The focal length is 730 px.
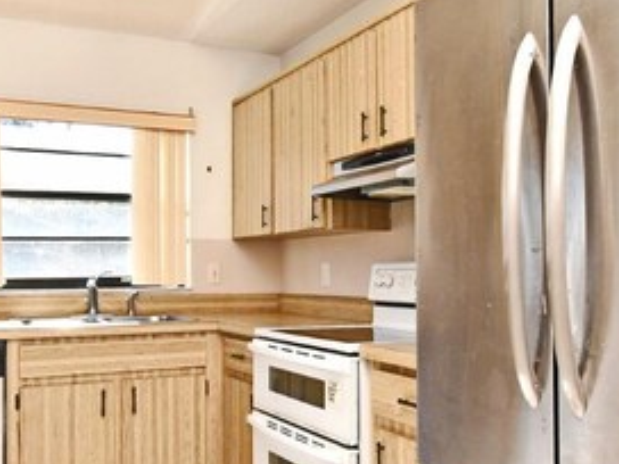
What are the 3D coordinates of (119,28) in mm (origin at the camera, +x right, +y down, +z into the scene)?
(-990, -1051, 3984)

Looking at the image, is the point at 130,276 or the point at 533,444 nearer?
the point at 533,444

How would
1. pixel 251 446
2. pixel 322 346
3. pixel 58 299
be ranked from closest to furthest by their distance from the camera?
1. pixel 322 346
2. pixel 251 446
3. pixel 58 299

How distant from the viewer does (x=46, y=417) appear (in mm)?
3043

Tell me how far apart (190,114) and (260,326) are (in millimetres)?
1443

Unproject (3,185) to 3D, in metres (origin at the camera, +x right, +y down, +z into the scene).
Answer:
(-1.52, -0.22, 3.73)

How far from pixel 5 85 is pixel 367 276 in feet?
6.70

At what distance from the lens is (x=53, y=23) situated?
3887mm

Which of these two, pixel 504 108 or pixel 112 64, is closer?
pixel 504 108

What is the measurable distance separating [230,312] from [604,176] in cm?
318

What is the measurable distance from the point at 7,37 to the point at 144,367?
1.82 meters

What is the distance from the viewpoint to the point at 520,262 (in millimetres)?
1207

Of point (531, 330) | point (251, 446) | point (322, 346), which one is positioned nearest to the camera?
point (531, 330)

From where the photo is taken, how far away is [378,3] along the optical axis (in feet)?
11.0

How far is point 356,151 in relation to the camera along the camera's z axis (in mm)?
2833

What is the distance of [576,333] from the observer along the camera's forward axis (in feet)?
3.64

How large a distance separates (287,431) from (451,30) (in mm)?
1555

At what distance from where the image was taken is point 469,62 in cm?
143

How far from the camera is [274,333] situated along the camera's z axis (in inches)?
105

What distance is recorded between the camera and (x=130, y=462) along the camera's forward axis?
3.17m

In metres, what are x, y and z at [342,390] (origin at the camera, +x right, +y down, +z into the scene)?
(0.10, 0.49, 2.19)

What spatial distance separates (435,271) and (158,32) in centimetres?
296

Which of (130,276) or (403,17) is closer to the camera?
(403,17)
